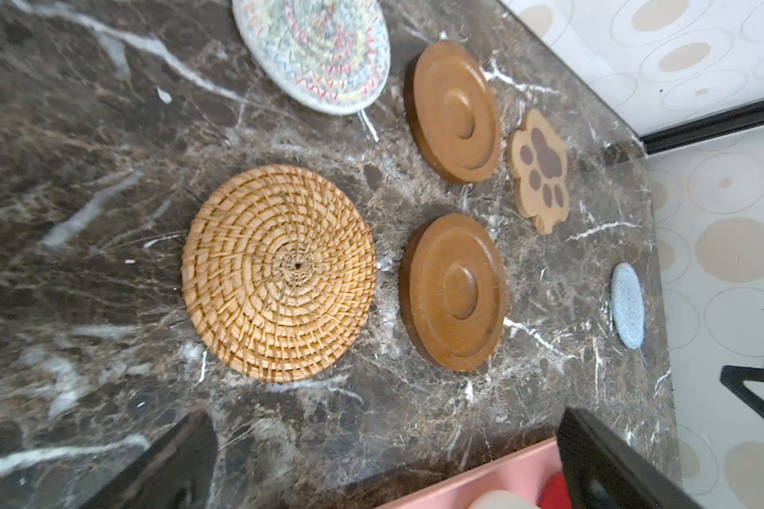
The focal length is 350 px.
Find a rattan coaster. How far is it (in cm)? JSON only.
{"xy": [278, 273], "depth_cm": 18.2}
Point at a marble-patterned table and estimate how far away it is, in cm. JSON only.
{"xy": [29, 192], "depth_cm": 13.1}
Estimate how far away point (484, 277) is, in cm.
28.3
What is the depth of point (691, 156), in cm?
65.6
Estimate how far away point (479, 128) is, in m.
0.304
